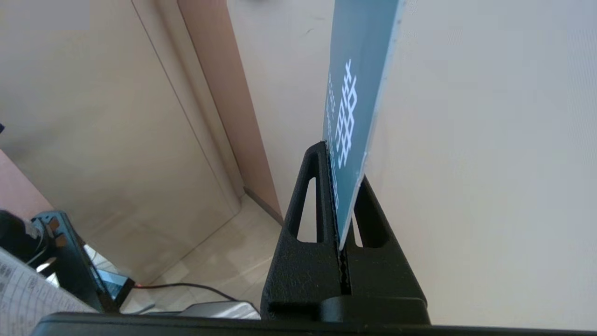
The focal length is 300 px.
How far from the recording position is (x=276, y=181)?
71.6 cm

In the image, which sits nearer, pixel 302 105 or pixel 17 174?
pixel 302 105

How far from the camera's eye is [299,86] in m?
0.436

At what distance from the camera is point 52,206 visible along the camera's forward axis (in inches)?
25.91

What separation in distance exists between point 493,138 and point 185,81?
0.723 metres

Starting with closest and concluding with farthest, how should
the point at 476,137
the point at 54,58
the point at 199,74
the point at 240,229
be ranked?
the point at 476,137
the point at 54,58
the point at 199,74
the point at 240,229

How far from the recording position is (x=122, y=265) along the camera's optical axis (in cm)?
86.8

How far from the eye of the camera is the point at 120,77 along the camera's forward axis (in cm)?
65.7

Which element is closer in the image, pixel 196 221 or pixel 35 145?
pixel 35 145

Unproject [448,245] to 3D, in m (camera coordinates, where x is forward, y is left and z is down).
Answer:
(0.425, -0.211, 0.108)

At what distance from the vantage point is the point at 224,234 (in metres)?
1.081

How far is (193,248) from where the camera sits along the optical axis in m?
1.053

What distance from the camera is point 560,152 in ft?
0.803

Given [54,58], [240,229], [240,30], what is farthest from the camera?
[240,229]

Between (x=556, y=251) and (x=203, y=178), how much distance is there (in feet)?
2.836

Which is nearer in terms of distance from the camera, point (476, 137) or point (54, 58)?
point (476, 137)

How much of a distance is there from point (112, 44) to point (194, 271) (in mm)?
722

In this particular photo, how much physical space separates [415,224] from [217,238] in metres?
0.799

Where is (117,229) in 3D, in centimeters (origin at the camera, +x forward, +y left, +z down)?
(80.8, 49.1, 16.4)

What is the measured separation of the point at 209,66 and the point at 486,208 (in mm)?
698

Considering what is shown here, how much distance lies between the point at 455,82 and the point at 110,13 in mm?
656

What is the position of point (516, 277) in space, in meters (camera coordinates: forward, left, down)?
(0.368, -0.268, 0.134)

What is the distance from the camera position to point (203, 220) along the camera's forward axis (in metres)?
1.032
